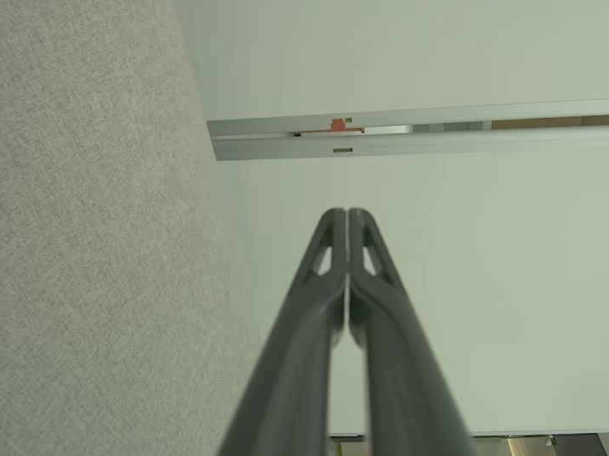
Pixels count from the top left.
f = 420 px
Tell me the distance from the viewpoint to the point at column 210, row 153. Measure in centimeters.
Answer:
~43.1 centimeters
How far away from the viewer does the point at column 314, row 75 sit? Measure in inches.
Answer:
~26.9 inches
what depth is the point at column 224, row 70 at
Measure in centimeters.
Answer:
~69.6 centimeters
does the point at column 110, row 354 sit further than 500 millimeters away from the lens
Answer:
no
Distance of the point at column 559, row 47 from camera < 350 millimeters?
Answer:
no
